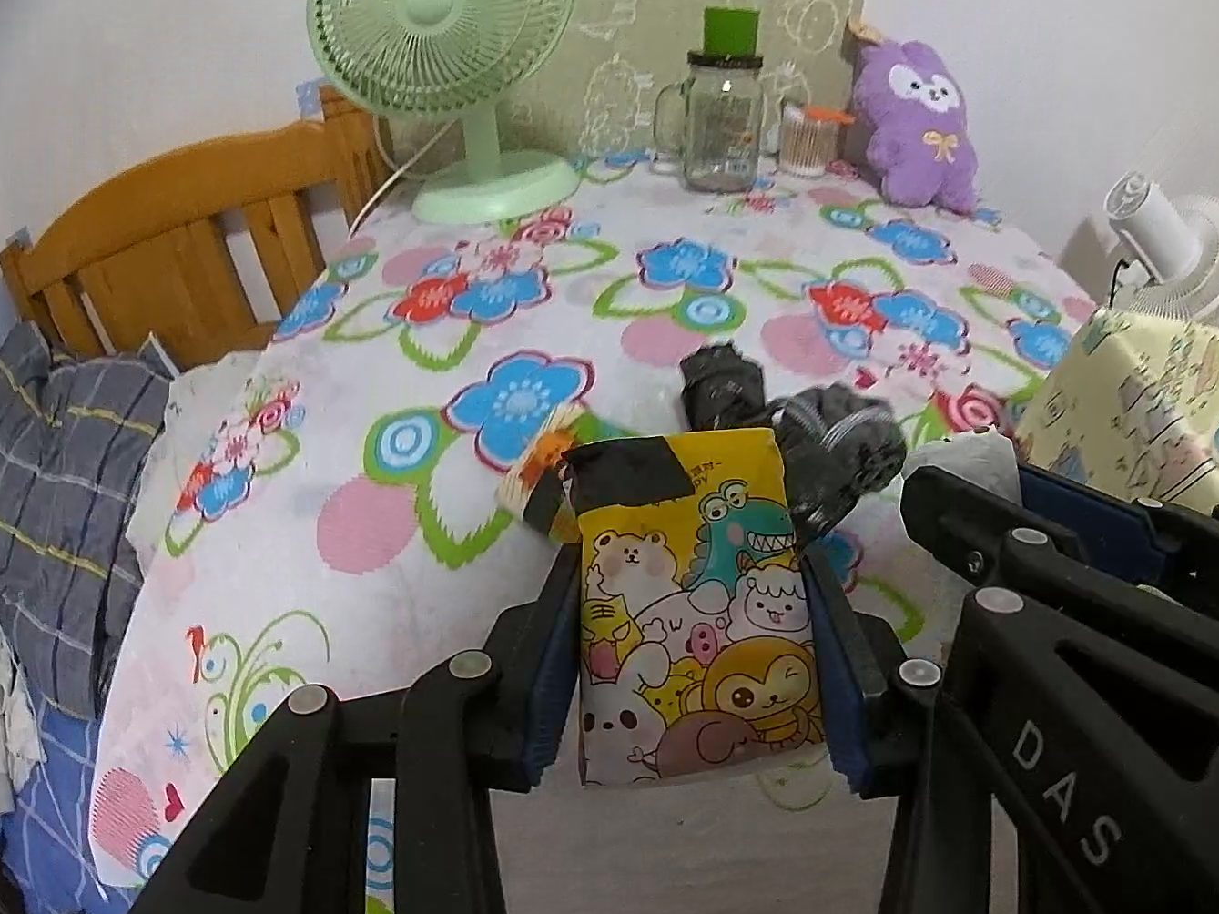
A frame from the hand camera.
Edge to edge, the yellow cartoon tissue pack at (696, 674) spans 0.043 meters.
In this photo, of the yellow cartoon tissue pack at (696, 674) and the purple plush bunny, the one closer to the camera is the yellow cartoon tissue pack.
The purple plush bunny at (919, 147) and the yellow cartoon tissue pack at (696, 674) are 0.576 meters apart.
